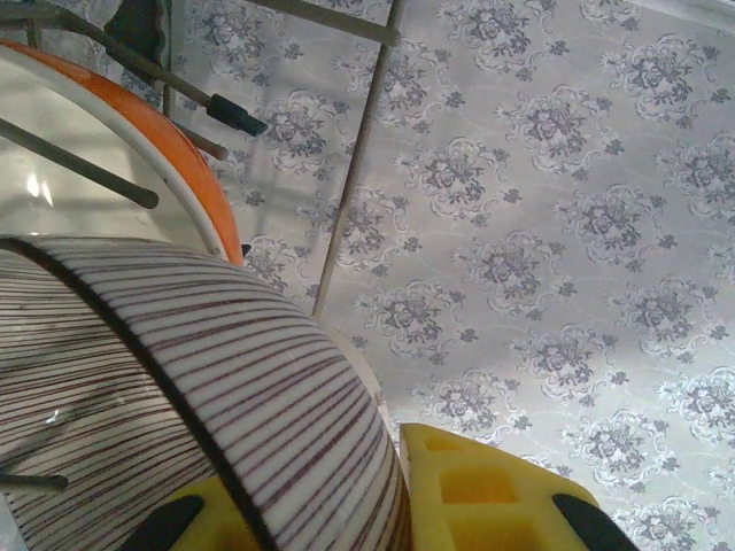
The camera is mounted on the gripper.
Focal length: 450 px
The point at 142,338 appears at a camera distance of 0.049 metres.
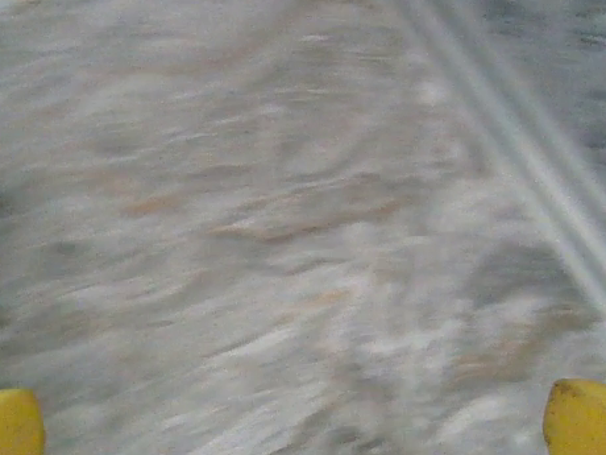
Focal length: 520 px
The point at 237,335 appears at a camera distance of 0.279 metres.
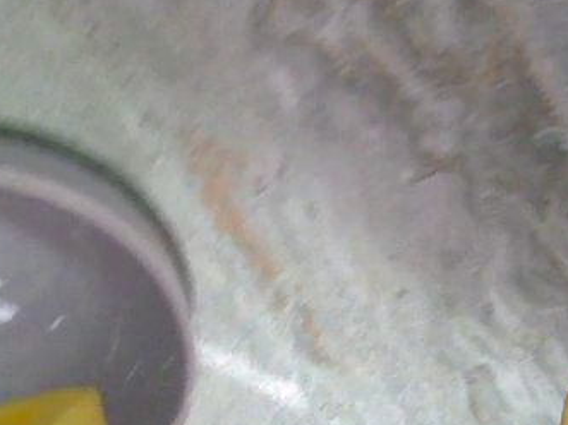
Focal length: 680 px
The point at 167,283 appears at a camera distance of 0.170 metres.
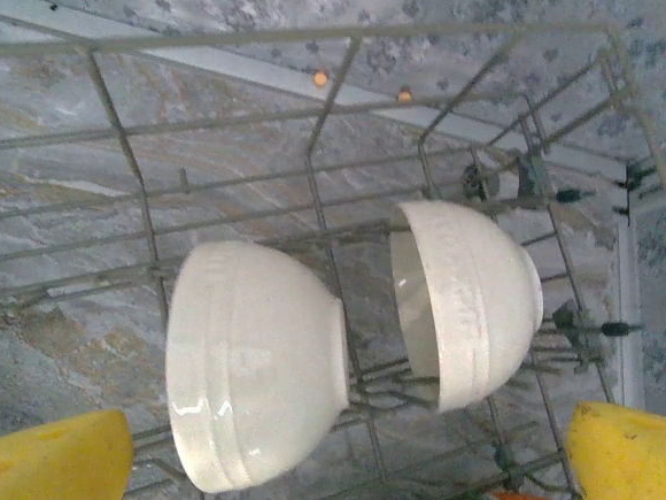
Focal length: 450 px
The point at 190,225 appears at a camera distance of 0.323 metres.
